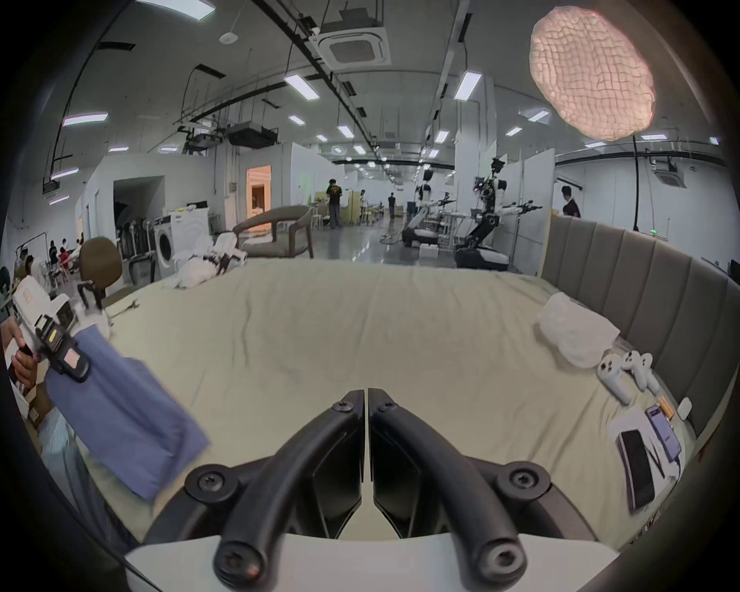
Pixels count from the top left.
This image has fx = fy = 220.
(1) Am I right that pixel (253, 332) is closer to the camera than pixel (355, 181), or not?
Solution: yes
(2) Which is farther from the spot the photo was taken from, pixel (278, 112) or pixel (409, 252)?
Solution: pixel (278, 112)
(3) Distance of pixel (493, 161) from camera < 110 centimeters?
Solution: no
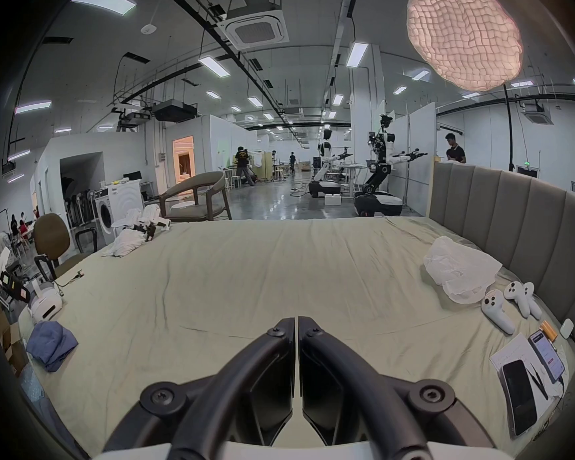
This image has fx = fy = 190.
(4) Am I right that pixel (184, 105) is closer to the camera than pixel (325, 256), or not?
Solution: no
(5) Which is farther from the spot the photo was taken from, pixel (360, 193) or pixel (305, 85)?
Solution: pixel (305, 85)
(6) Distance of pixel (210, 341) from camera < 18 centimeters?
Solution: no
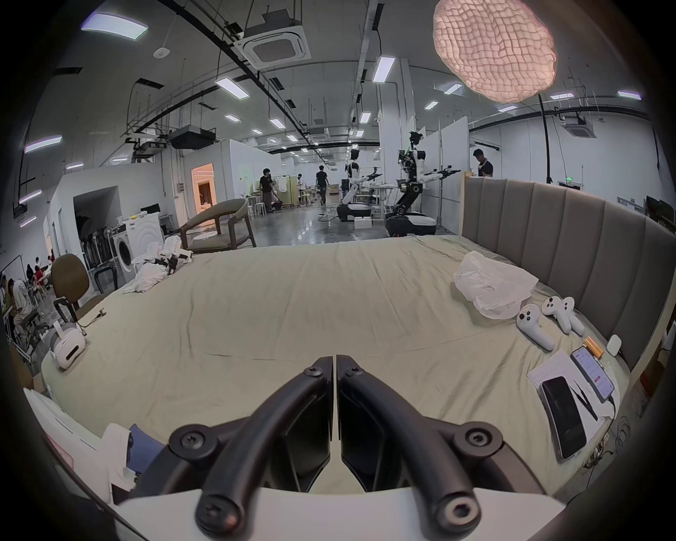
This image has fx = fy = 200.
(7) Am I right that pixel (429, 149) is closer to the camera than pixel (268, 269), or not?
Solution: no
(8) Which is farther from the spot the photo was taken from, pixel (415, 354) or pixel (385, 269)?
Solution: pixel (385, 269)
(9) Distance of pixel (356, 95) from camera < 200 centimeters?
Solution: no
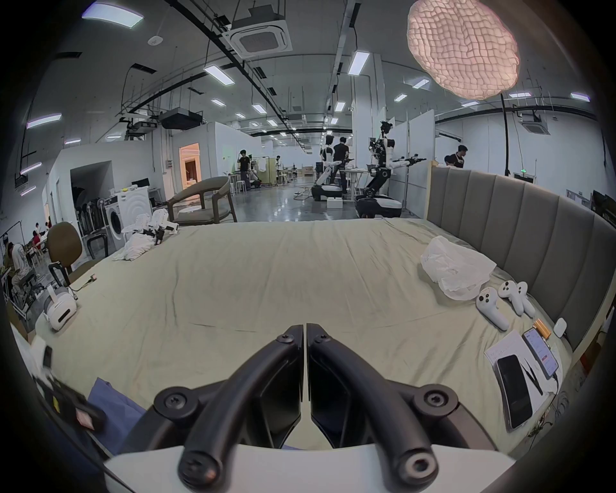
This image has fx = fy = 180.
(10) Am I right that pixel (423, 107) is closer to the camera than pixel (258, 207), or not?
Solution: no
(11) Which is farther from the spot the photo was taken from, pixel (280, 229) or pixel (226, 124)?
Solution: pixel (226, 124)
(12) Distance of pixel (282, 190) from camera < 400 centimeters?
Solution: no
